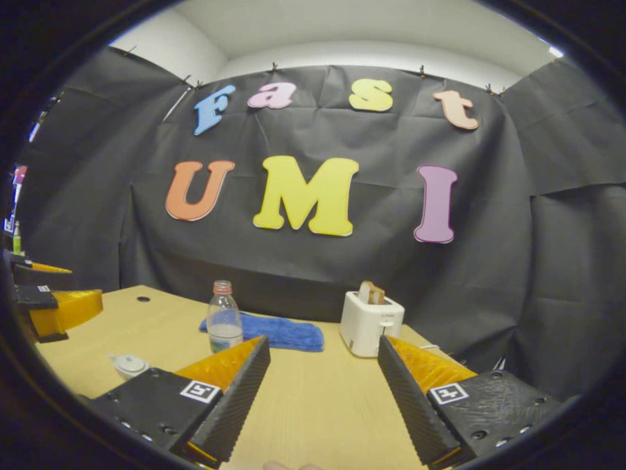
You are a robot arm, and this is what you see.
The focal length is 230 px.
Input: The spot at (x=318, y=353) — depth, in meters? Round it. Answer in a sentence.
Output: The z-distance from the camera to the spot at (x=318, y=353) is 0.50 meters.
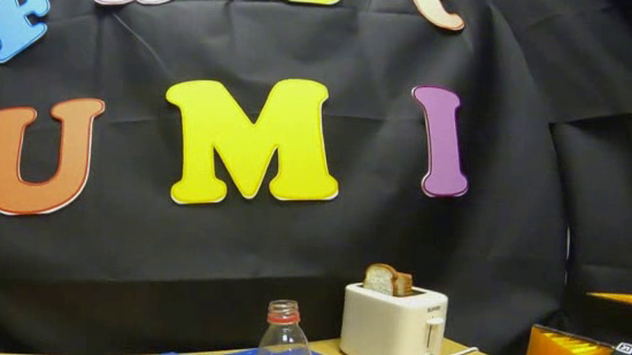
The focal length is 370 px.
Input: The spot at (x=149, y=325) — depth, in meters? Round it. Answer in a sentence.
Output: The z-distance from the camera to the spot at (x=149, y=325) is 0.61 meters.
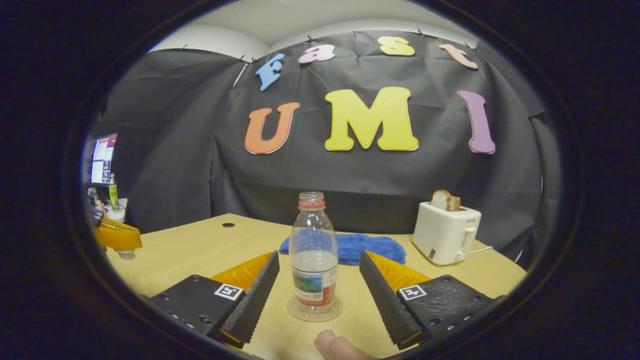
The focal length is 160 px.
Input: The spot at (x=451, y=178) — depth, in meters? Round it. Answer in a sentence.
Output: The z-distance from the camera to the spot at (x=451, y=178) is 0.44 meters.
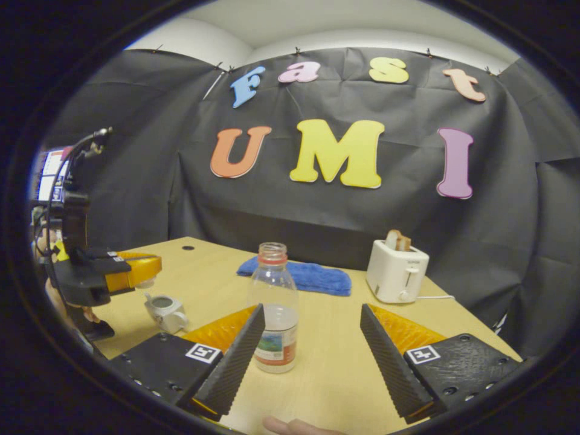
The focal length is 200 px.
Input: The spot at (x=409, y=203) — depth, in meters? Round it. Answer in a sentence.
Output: The z-distance from the camera to the spot at (x=409, y=203) is 0.59 meters.
